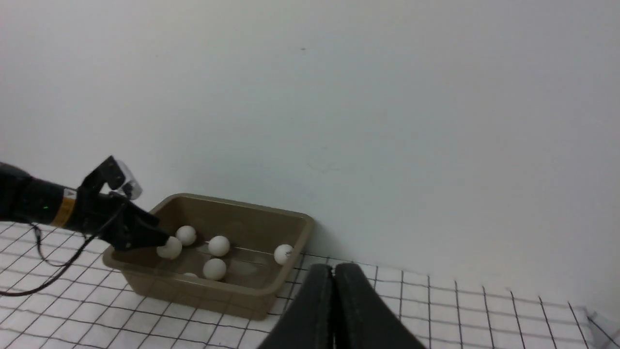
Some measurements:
In camera coordinates, the spot at (34,306) has a depth of 0.73 meters.
Seen from the camera, the spot at (562,111) lies at a depth of 0.61 meters.
A string stretched from the spot at (562,111) to the spot at (24,59) would measure 0.94 meters.
The spot at (269,133) lies at roughly 0.76 meters from the camera.
The camera sees the spot at (232,90) at a depth of 0.74 meters.
Along the depth axis, the spot at (24,59) lies beyond the spot at (295,90) by 0.13 meters.
From where the picture was taken, the spot at (469,148) is about 0.67 meters away.
